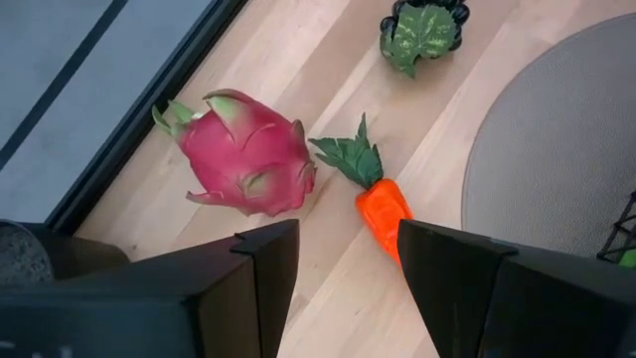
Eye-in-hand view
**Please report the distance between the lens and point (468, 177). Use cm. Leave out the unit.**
29

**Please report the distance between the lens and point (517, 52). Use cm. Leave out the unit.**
31

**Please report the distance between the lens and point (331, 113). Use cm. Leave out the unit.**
33

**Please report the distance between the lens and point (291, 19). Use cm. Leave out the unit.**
36

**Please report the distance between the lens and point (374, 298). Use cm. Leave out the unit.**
28

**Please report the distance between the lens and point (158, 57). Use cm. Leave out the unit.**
91

